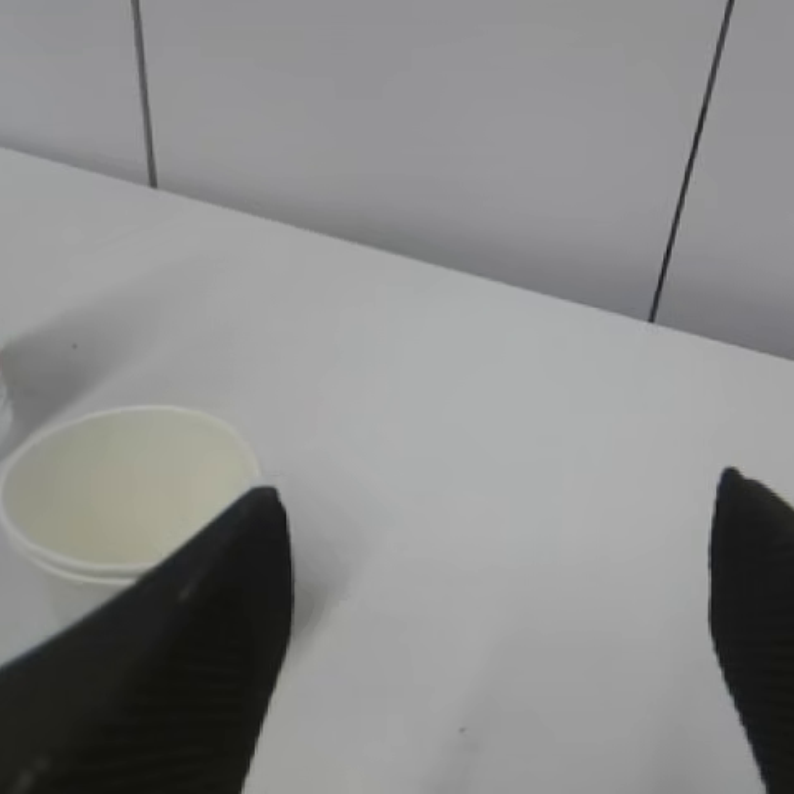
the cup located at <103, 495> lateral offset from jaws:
12.8 cm to the left
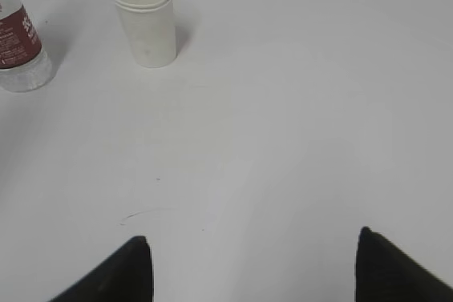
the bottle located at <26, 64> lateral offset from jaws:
25.2 cm to the left
